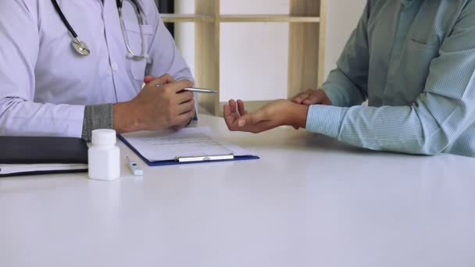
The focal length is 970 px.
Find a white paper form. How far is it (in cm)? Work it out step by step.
Position in the image: (181, 144)
Edges: (122, 135), (253, 154)
Span in pixels = sqrt((253 - 122)**2 + (154 - 135)**2) = 132 px
Physical span ~ 26.0 cm
Distance = focal length * physical span / span in pixels = 970 * 26.0 / 132 = 191.1 cm
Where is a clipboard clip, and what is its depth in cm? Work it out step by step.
Position in the image: (205, 158)
Edges: (176, 159), (233, 156)
Span in pixels = sqrt((233 - 176)**2 + (159 - 156)**2) = 57 px
Physical span ~ 10.7 cm
Distance = focal length * physical span / span in pixels = 970 * 10.7 / 57 = 182.1 cm
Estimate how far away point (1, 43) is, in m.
1.931
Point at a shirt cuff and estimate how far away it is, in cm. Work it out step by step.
Position in the image: (325, 119)
Edges: (307, 119), (342, 120)
Span in pixels = sqrt((342 - 307)**2 + (120 - 119)**2) = 35 px
Physical span ~ 6.9 cm
Distance = focal length * physical span / span in pixels = 970 * 6.9 / 35 = 191.2 cm
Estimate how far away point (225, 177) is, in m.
1.685
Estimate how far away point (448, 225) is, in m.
1.481
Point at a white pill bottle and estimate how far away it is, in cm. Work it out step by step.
Position in the image: (104, 155)
Edges: (103, 129), (105, 179)
Span in pixels = sqrt((105 - 103)**2 + (179 - 129)**2) = 50 px
Physical span ~ 8.7 cm
Distance = focal length * physical span / span in pixels = 970 * 8.7 / 50 = 168.8 cm
